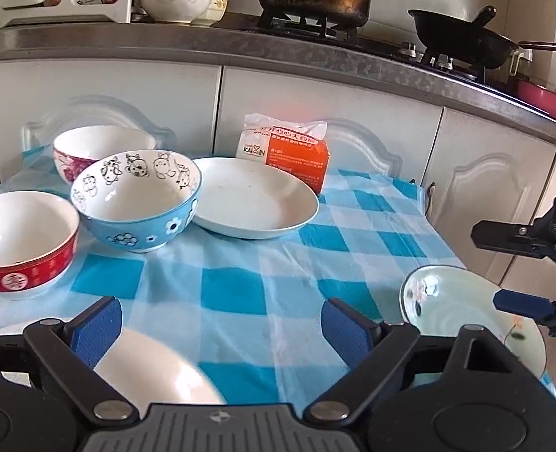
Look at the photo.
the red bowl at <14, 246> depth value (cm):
26.0
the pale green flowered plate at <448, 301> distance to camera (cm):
34.5
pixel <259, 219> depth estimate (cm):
42.7
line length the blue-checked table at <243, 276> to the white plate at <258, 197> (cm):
16.8
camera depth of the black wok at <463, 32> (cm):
69.1
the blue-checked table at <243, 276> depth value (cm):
33.1
